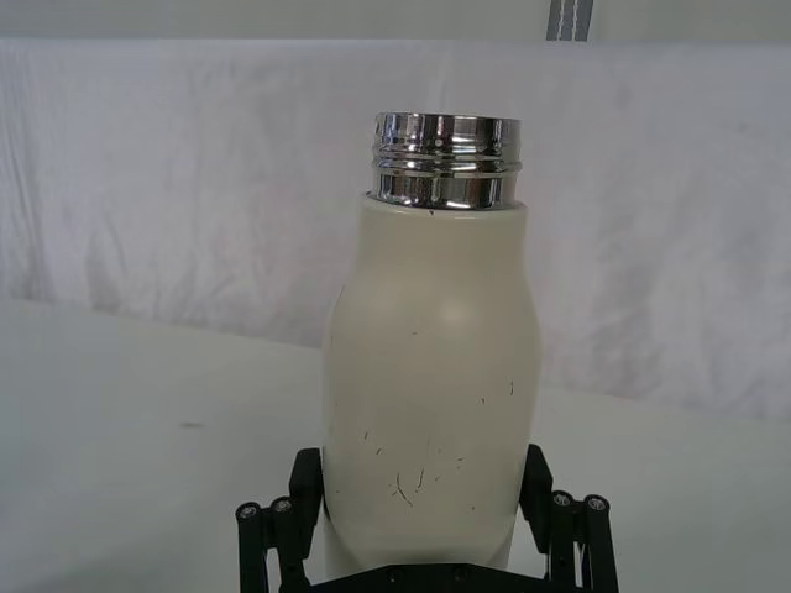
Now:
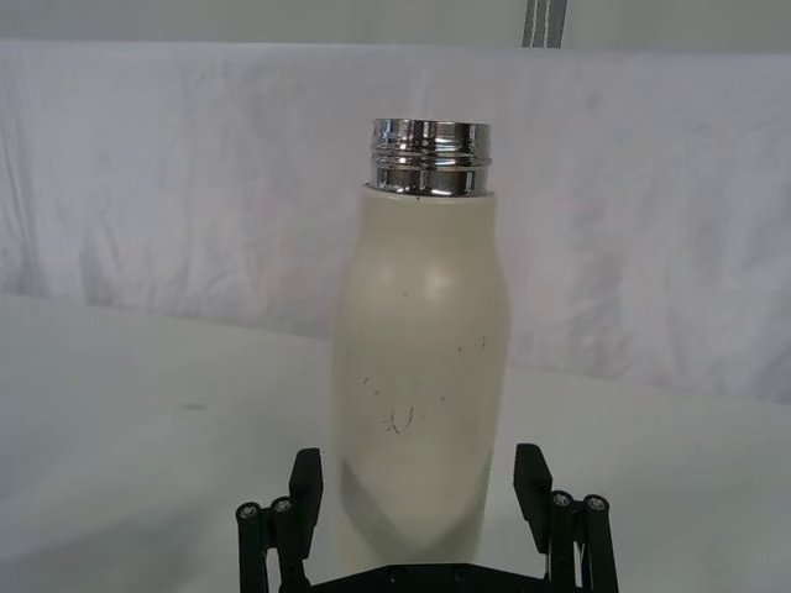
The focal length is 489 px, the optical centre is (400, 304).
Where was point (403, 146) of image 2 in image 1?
[412, 147]
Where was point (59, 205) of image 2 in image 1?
[65, 207]
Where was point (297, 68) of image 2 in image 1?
[307, 65]
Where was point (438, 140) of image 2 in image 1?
[455, 139]
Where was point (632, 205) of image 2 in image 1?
[664, 211]
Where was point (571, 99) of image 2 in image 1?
[600, 97]
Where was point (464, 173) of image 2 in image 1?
[487, 181]
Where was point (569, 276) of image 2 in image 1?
[594, 286]
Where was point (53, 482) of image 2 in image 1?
[34, 509]
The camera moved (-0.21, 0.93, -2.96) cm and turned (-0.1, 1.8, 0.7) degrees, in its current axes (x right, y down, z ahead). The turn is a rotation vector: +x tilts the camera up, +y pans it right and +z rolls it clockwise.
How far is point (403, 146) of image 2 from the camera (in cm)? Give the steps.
Same point in image 1: (412, 147)
Lens distortion: small
With the camera's turn undone = (412, 147) rotated by (0.1, -1.8, -0.7) degrees = (395, 146)
Disparity in x = 395 - 403 = -8 px, too small to triangulate
Depth by eye ≈ 13.4 cm
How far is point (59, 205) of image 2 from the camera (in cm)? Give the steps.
Same point in image 1: (65, 207)
Lens distortion: small
With the camera's turn undone = (65, 207) rotated by (0.1, -1.8, -0.7) degrees = (41, 208)
Disparity in x = 41 - 59 = -18 px
Pixels from centre = 41 - 400 = -359 px
Depth = (focal length × move right - pixels from centre × move ahead) / disparity = (489 × (-0.21) - (-359) × (-2.96)) / (-18) = (-102.69 - 1062.64) / (-18) = -1165.33 / (-18) = 64.7 cm
